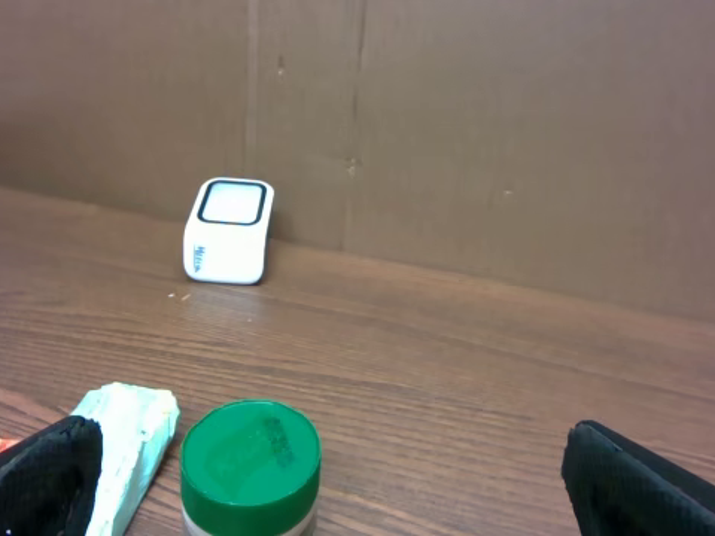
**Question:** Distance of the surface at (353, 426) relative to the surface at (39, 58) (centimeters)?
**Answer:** 68.8 centimeters

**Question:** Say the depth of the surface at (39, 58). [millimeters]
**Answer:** 665 millimeters

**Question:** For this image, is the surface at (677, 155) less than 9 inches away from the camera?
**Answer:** No

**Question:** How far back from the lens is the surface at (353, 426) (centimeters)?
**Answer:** 35.9 centimeters

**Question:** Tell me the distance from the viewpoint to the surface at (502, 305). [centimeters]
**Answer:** 55.9 centimeters

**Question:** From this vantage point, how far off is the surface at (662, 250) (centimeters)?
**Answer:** 55.2 centimeters

